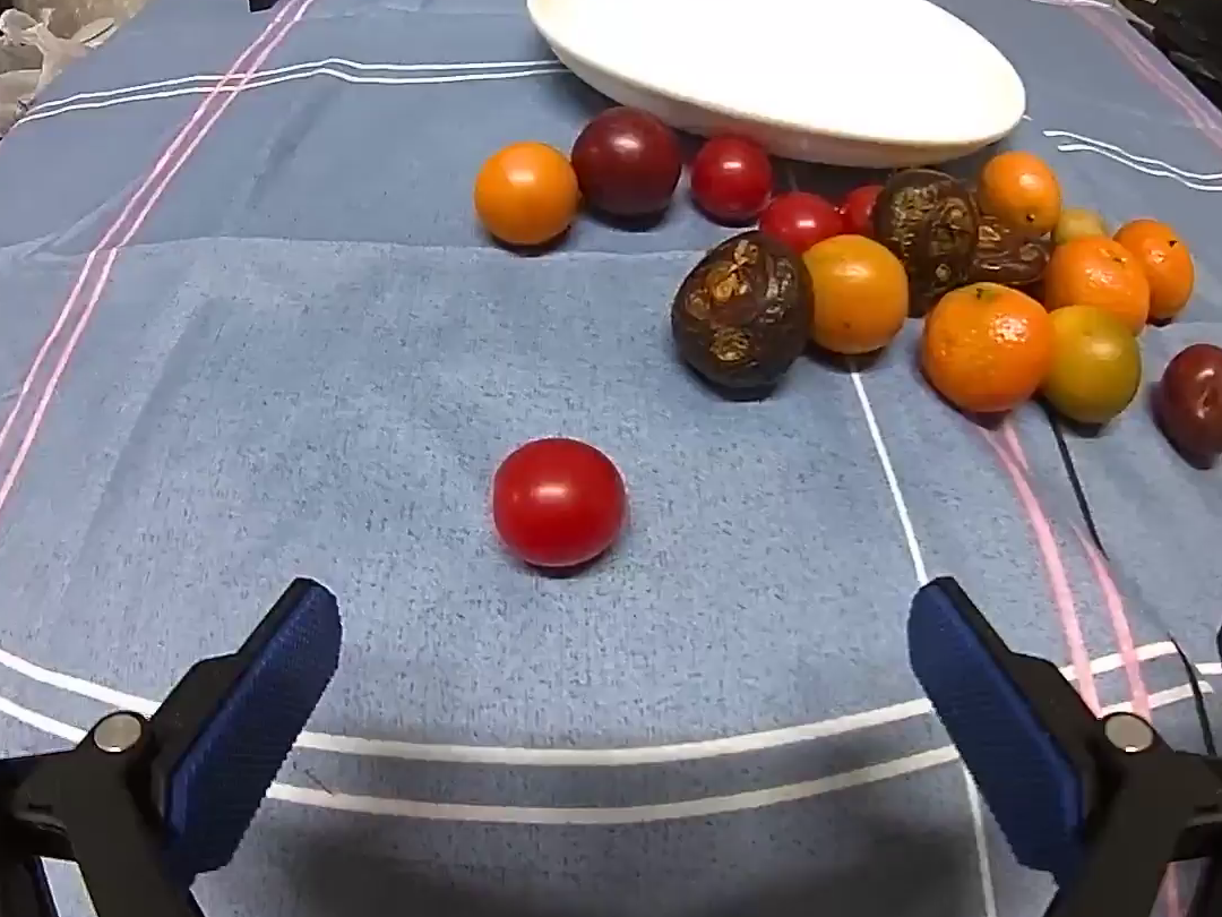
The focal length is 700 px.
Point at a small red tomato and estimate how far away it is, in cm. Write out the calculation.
Position in the image: (560, 494)
Edges: (492, 503), (626, 503)
Span in pixels = 626 − 492 = 134 px
Actual span ≈ 3.0 cm
Distance from the camera = focal length × actual span ÷ span in pixels = 700 × 3.0 ÷ 134 = 15.7 cm
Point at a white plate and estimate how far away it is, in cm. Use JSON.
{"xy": [811, 59], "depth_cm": 33.9}
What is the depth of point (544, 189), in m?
0.221
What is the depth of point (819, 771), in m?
0.135
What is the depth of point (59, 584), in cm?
14.5
